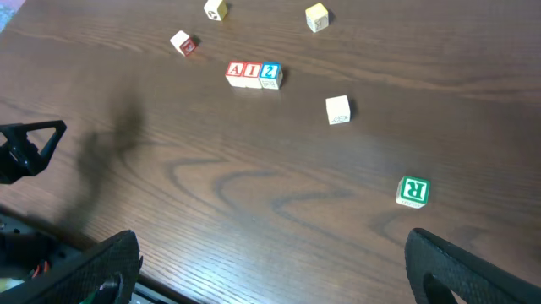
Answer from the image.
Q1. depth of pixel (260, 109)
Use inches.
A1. Roughly 18.1 inches.

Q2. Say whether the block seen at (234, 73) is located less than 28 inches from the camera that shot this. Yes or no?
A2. Yes.

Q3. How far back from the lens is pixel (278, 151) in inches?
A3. About 16.7 inches from the camera.

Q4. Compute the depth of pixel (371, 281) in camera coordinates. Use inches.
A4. About 13.1 inches from the camera.

